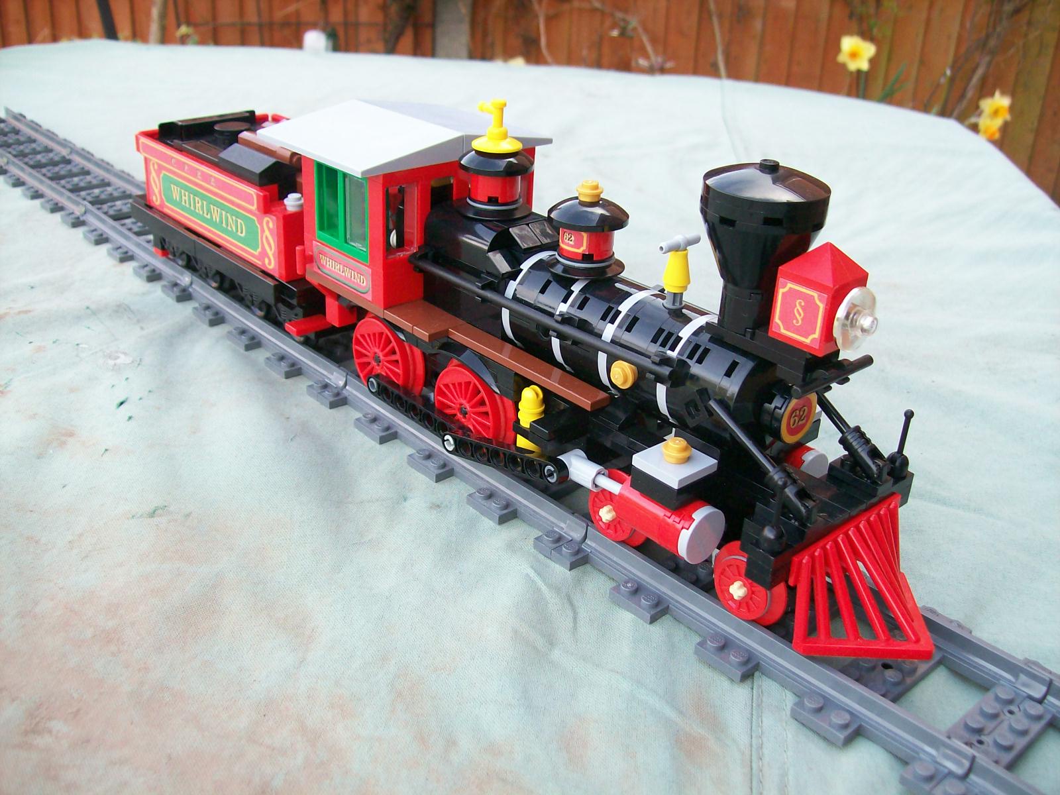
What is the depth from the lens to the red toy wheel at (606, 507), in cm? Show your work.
Edges: (610, 469), (632, 547)
Real size across the line of sight ≈ 2.4 cm
Size in the image = √((632 - 610)² + (547 - 469)²) = 81 px
Focal length ≈ 1100 px
Depth = focal length × real size / size in the image = 1100 × 2.4 / 81 = 32.6 cm
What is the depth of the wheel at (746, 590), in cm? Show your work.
Edges: (715, 556), (781, 617)
Real size across the line of sight ≈ 2.4 cm
Size in the image = √((781 - 715)² + (617 - 556)²) = 90 px
Depth = focal length × real size / size in the image = 1100 × 2.4 / 90 = 29.3 cm
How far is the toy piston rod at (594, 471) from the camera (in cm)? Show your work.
Edges: (561, 454), (617, 494)
Real size across the line of sight ≈ 1.9 cm
Size in the image = √((617 - 561)² + (494 - 454)²) = 69 px
Depth = focal length × real size / size in the image = 1100 × 1.9 / 69 = 30.3 cm
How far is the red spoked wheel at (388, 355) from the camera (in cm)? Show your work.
Edges: (366, 315), (420, 395)
Real size across the line of sight ≈ 3.4 cm
Size in the image = √((420 - 366)² + (395 - 315)²) = 97 px
Depth = focal length × real size / size in the image = 1100 × 3.4 / 97 = 38.6 cm
